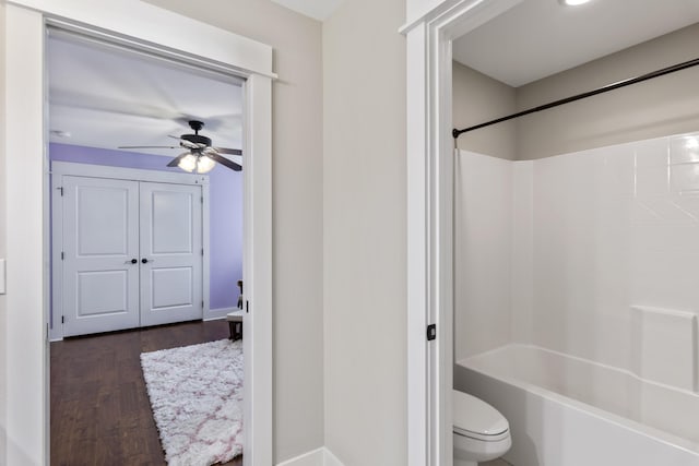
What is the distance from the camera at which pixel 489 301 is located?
8.09 ft

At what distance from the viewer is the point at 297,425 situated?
1.82 metres

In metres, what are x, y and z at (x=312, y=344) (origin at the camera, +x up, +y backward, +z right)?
(-0.59, -1.89, -0.19)

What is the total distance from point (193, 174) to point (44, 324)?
4.35 metres

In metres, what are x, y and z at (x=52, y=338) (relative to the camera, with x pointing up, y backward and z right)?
(-1.29, -4.33, -3.61)

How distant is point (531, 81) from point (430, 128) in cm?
182

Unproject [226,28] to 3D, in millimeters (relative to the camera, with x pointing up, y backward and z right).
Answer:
(934, -1627, -562)

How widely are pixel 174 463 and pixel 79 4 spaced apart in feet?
7.18

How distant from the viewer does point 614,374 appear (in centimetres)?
222

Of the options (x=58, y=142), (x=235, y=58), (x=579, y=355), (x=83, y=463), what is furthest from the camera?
(x=58, y=142)

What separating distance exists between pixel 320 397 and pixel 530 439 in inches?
43.5

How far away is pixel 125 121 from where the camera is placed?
12.0ft

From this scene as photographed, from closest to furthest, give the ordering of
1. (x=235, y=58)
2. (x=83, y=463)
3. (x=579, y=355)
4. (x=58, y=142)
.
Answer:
(x=235, y=58), (x=83, y=463), (x=579, y=355), (x=58, y=142)

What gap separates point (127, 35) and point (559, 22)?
6.90 ft

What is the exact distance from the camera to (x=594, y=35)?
2.05m

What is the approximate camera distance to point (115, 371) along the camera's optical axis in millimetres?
3297

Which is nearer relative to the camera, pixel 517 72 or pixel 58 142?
pixel 517 72

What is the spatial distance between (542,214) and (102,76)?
3.41m

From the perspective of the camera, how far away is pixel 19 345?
122cm

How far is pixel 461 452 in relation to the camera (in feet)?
5.15

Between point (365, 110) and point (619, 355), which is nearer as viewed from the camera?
point (365, 110)

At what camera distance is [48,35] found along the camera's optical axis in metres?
1.33
